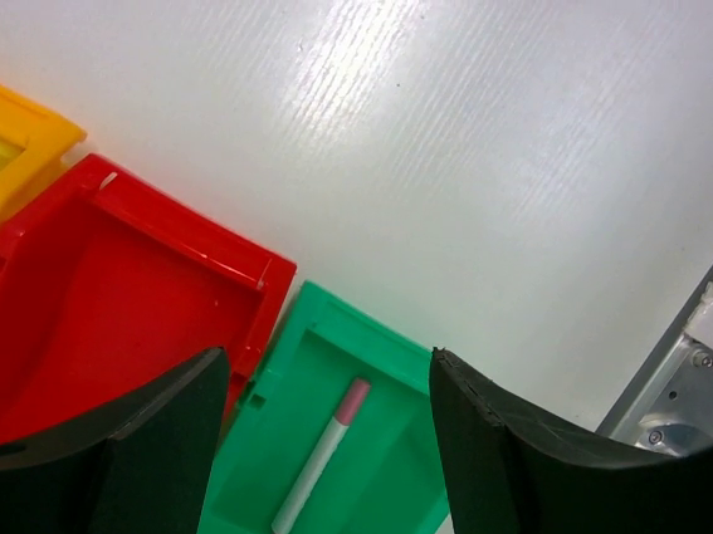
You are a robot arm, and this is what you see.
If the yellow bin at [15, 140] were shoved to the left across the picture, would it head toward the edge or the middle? The edge
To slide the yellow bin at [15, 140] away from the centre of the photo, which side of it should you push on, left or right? Right
